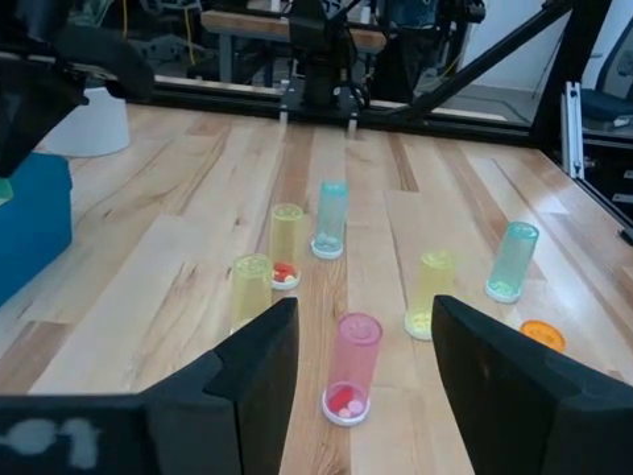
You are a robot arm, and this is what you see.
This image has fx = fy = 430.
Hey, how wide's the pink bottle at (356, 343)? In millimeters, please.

It's about 22 mm across.

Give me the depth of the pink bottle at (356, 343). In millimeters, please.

I'd estimate 202 mm.

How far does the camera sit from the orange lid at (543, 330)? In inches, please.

Maybe 8.7 in.

